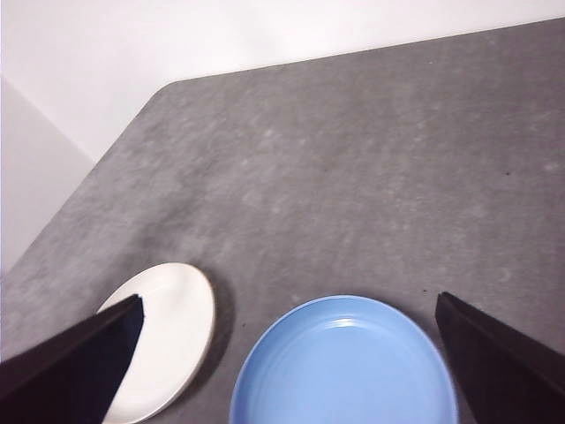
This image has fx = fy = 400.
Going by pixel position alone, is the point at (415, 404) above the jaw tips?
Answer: No.
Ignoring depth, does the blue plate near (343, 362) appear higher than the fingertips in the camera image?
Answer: No.
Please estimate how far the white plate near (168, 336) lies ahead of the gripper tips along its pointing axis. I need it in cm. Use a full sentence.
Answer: Along the tool axis, the white plate near (168, 336) sits beyond the tool tip by 29.4 cm.
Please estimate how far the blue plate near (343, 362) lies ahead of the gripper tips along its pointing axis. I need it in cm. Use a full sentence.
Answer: Along the tool axis, the blue plate near (343, 362) sits beyond the tool tip by 20.0 cm.
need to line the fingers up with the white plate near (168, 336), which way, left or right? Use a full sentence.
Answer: For alignment with the white plate near (168, 336), the direction of travel is left.
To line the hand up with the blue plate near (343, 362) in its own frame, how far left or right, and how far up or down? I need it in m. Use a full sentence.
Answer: The in-plane displacement from the gripper axis to the blue plate near (343, 362) amounts to 0.052 m to the right and 0.203 m down.
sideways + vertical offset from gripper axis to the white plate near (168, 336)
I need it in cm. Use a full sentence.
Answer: The in-plane displacement from the gripper axis to the white plate near (168, 336) amounts to 14.8 cm to the left and 24.7 cm down.
